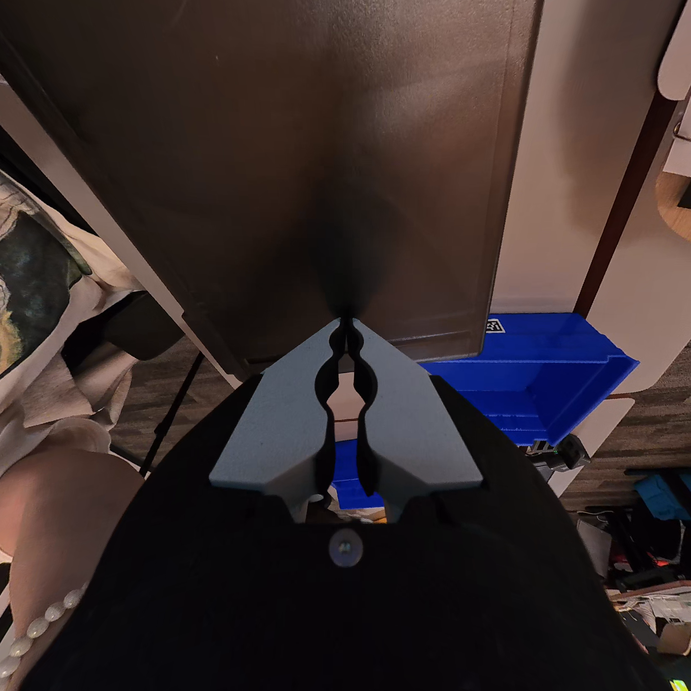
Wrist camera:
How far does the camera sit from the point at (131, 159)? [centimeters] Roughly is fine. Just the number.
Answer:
10
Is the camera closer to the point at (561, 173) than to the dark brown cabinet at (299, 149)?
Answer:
no
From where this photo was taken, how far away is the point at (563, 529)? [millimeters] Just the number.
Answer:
56
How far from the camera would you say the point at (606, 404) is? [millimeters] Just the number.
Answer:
568
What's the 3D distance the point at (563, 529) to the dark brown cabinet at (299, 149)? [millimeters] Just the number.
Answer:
126
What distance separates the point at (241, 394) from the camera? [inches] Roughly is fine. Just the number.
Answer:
3
